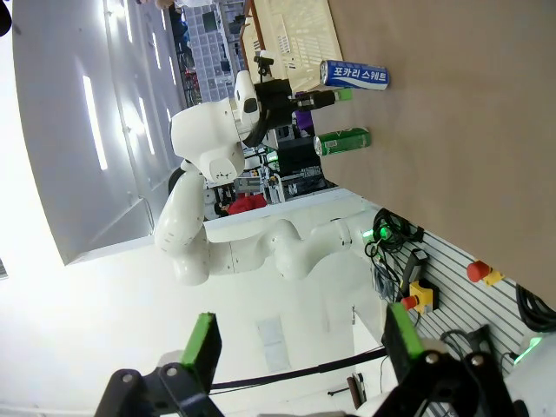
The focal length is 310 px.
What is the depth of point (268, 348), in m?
2.30
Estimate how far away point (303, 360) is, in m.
2.39
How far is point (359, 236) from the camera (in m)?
1.01
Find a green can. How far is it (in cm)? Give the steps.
Pixel: (342, 141)
Edges: (340, 131), (344, 152)
Apparent size = √((344 - 340)² + (152 - 131)²) = 21 px
Physical size ≈ 5.0 cm
Depth = focal length · physical size / apparent size = 310 · 5.0 / 21 = 73.8 cm
